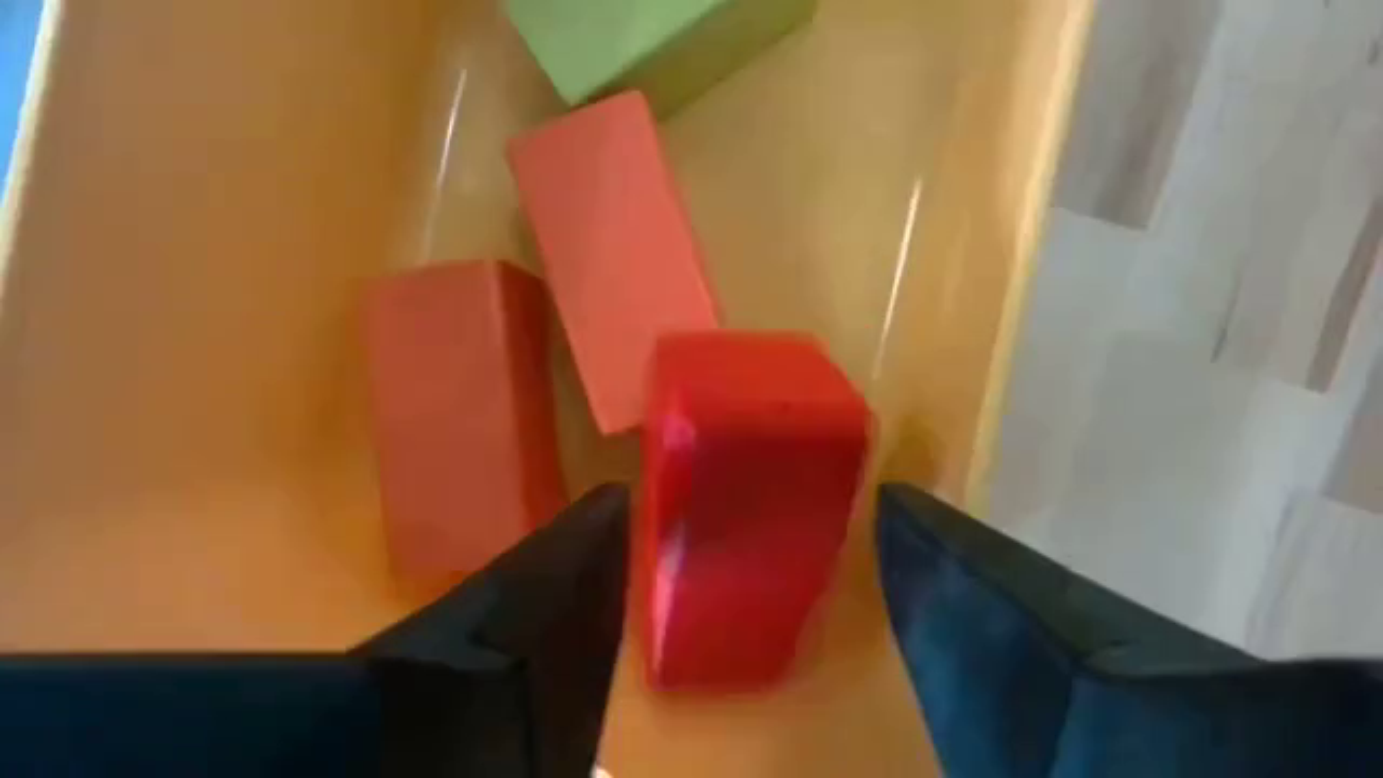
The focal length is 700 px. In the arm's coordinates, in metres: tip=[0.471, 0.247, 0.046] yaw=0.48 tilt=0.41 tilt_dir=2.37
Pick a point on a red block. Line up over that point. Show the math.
Red block: pixel (744, 508)
Going straight down, the gripper lands at: (760, 517)
Offset right in the image ≈ -0.001 m
Offset up in the image ≈ 0.003 m
Image right, in the arm's axes = (cos(yaw), sin(yaw)) = (cos(0.48), sin(0.48)) = (0.887, 0.462)
Image up, in the arm's axes = (-sin(yaw), cos(yaw)) = (-0.462, 0.887)
Move = offset right × image right + offset up × image up = -0.001 × (0.887, 0.462) + 0.003 × (-0.462, 0.887) = (-0.002, 0.002) m
New position = tip + move = (0.471, 0.247) + (-0.002, 0.002) = (0.469, 0.249) m
Length of the move = √((-0.002)² + 0.002²) = 0.003 m
Lined up to begin with (within 0.02 m)? 0.003 < 0.02, so yes
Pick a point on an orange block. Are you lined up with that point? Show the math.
Orange block: pixel (616, 258)
Going straight down, the gripper lands at: (760, 517)
Offset right in the image ≈ -0.026 m
Offset up in the image ≈ 0.045 m
Image right, in the arm's axes = (cos(yaw), sin(yaw)) = (cos(0.48), sin(0.48)) = (0.887, 0.462)
Image up, in the arm's axes = (-sin(yaw), cos(yaw)) = (-0.462, 0.887)
Move = offset right × image right + offset up × image up = -0.026 × (0.887, 0.462) + 0.045 × (-0.462, 0.887) = (-0.044, 0.028) m
New position = tip + move = (0.471, 0.247) + (-0.044, 0.028) = (0.427, 0.275) m
Length of the move = √((-0.044)² + 0.028²) = 0.052 m
Lined up (within 0.02 m)? 0.052 ≥ 0.02, so no
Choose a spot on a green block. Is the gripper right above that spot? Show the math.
Green block: pixel (647, 44)
Going straight down, the gripper lands at: (760, 517)
Offset right in the image ≈ -0.021 m
Offset up in the image ≈ 0.085 m
Image right, in the arm's axes = (cos(yaw), sin(yaw)) = (cos(0.48), sin(0.48)) = (0.887, 0.462)
Image up, in the arm's axes = (-sin(yaw), cos(yaw)) = (-0.462, 0.887)
Move = offset right × image right + offset up × image up = -0.021 × (0.887, 0.462) + 0.085 × (-0.462, 0.887) = (-0.058, 0.066) m
New position = tip + move = (0.471, 0.247) + (-0.058, 0.066) = (0.413, 0.313) m
Length of the move = √((-0.058)² + 0.066²) = 0.088 m
Lined up (within 0.02 m)? 0.088 ≥ 0.02, so no
